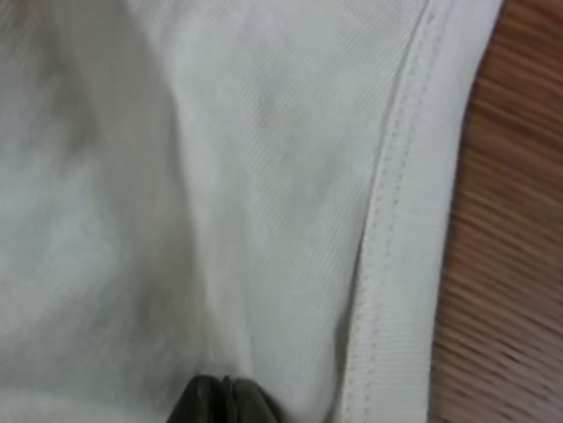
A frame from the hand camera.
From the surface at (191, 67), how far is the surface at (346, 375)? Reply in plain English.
Around 6.5 centimetres, point to point.
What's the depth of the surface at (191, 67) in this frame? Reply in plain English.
Maybe 9.9 centimetres.
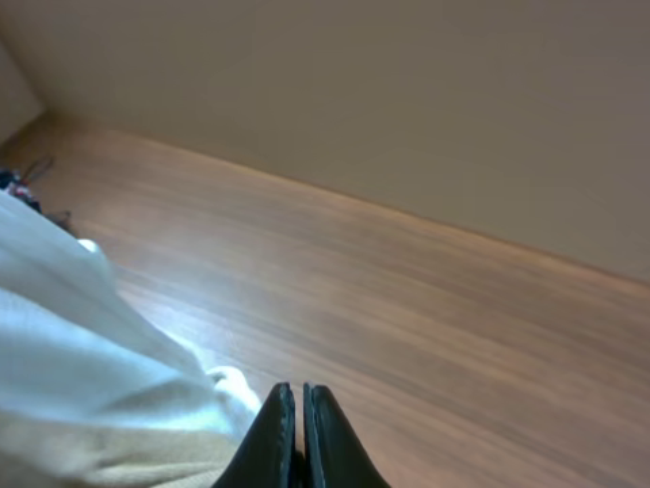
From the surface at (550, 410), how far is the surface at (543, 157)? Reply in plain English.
Around 24.6 centimetres, point to point.
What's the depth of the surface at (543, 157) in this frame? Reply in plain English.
Maybe 43.8 centimetres.
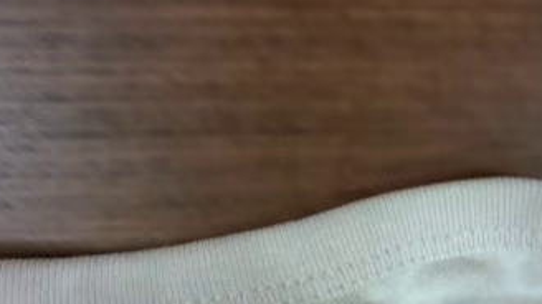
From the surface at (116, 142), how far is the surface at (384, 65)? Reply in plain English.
Around 4.7 centimetres, point to point.
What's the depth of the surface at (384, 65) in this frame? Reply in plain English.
Maybe 9.1 centimetres.
